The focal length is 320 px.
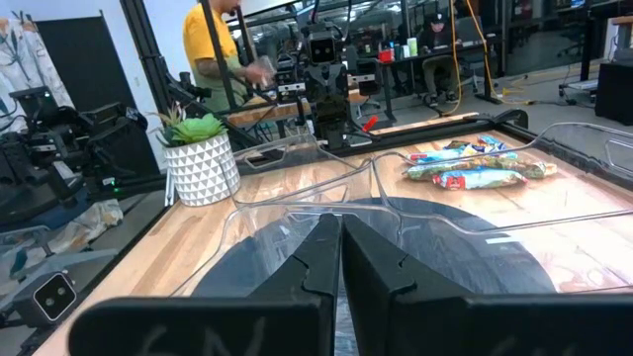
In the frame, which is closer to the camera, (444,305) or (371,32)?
(444,305)

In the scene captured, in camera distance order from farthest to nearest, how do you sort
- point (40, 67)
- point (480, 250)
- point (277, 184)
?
1. point (40, 67)
2. point (277, 184)
3. point (480, 250)

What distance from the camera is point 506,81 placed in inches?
197.76

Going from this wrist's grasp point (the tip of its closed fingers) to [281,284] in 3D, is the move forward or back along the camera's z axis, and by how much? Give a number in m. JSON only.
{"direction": "back", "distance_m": 0.047}

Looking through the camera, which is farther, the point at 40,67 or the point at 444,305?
the point at 40,67

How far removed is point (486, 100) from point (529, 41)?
44.56 inches

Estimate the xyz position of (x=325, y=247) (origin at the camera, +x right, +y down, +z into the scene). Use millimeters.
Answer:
(3, 17, 79)

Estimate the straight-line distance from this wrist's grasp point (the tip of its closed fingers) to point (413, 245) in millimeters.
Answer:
307

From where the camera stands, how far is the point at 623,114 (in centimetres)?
282.4

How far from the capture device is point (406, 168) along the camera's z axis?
0.62 m

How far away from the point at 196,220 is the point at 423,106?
485.0 cm

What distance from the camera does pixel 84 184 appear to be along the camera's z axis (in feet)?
2.90

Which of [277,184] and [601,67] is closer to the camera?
[277,184]

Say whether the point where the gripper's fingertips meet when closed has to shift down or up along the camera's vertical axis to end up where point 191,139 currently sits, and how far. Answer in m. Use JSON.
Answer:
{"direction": "up", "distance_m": 0.089}

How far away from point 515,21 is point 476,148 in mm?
5145

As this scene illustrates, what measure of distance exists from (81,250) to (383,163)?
8.377 feet

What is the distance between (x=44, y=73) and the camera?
2476mm

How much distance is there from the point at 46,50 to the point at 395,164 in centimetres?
288.1

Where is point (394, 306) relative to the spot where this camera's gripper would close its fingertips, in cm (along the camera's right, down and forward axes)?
(0.4, 0.6, -4.9)

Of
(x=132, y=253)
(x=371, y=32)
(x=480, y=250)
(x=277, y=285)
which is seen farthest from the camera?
(x=371, y=32)

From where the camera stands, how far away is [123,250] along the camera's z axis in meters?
0.53

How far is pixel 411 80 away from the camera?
491.9 cm

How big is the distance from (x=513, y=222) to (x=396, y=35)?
14.880 ft

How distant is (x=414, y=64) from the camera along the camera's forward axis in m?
4.81

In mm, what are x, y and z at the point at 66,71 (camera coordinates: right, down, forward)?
(-1902, -810, 2442)

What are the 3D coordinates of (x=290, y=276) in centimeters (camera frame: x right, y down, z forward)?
(-0.5, 2.0, 6.5)

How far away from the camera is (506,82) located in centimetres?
497.3
